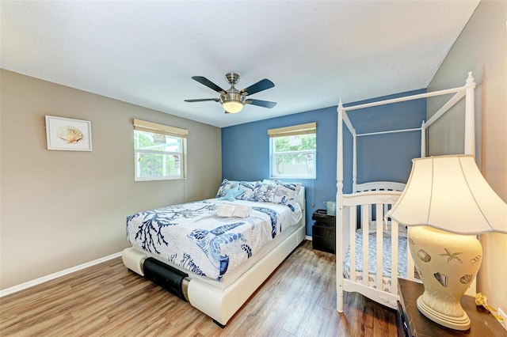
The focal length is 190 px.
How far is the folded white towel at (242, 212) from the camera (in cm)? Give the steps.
Edges: (233, 211), (251, 211)
Physical span: about 21.4 cm
Apparent span = 251 - 233 = 18 px
Distance = focal length * physical span / apparent span = 190 * 21.4 / 18 = 225.9 cm
